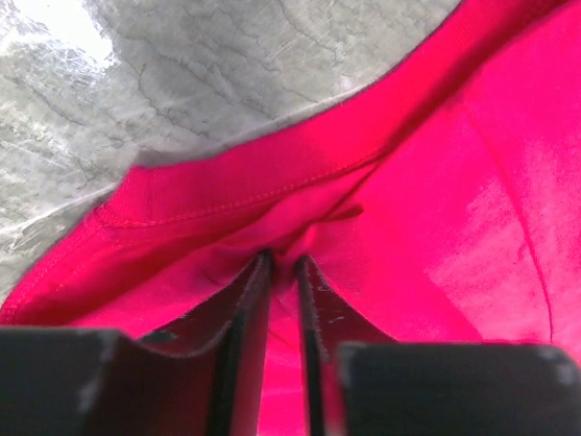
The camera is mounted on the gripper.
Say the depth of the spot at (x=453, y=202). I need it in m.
I'd estimate 0.147 m.
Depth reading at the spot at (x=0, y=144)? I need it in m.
0.110 m, roughly.
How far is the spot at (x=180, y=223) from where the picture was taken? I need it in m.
It's roughly 0.130 m from the lens.
